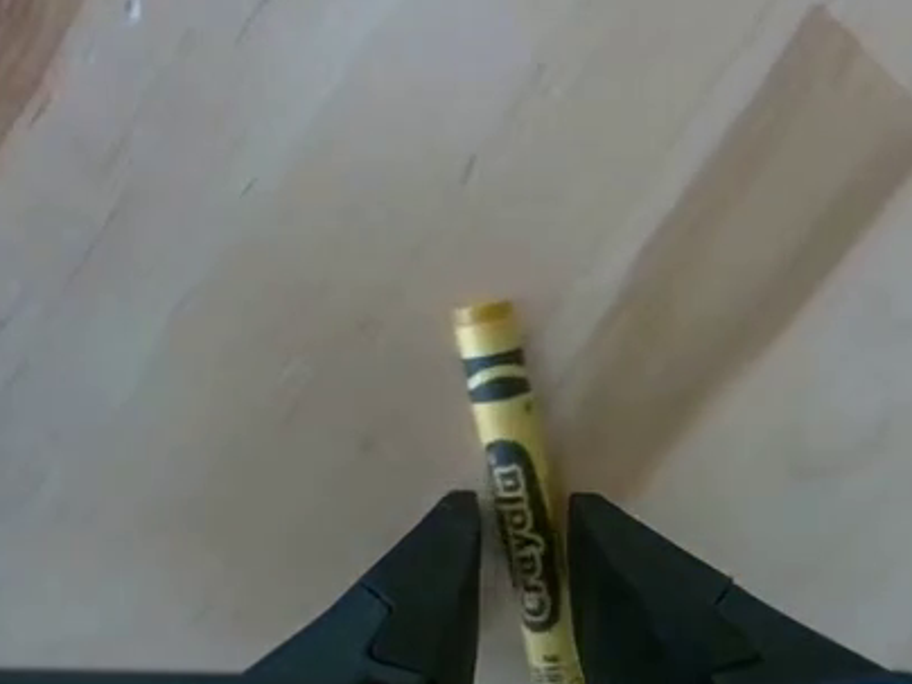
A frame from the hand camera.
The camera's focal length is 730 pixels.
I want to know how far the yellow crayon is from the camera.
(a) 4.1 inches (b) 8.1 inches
a
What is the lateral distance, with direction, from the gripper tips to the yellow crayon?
0.3 inches left
